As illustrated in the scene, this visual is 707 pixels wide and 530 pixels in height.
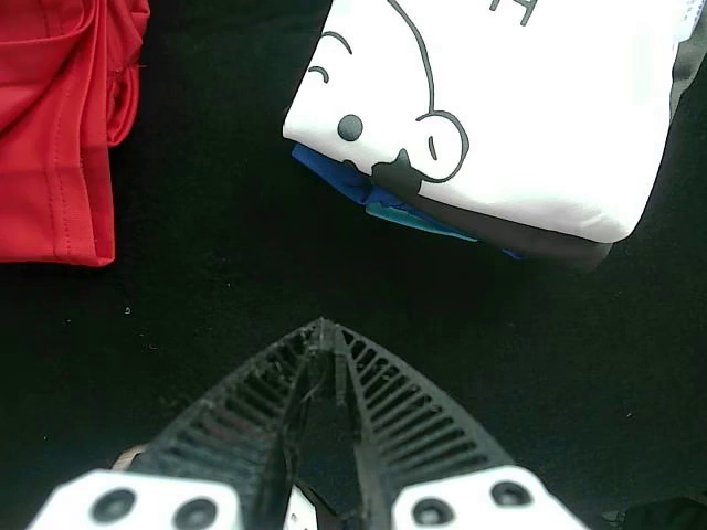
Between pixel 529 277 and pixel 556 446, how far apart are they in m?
0.107

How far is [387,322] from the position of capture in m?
0.283

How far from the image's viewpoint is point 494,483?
7.6 cm

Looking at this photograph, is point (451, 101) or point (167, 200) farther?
point (167, 200)

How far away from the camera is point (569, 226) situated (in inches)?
8.25

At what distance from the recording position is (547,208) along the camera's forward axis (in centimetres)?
20.5

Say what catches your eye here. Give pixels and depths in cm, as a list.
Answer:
- white shirt (497, 99): 20.1 cm
- red shirt (55, 123): 22.3 cm

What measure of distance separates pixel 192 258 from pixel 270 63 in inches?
4.29

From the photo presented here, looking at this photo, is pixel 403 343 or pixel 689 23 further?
pixel 403 343

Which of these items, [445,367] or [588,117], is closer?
[588,117]

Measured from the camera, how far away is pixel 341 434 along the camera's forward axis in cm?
28.1

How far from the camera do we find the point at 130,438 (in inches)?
10.62

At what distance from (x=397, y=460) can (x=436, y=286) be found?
0.203 metres

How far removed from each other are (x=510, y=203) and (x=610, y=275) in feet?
0.439

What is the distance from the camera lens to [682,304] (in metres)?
0.309

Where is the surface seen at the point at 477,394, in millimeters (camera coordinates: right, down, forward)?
(76, 81, 297)

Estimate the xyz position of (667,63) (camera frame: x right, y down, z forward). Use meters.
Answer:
(0.127, -0.077, 0.199)

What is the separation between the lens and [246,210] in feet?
0.868
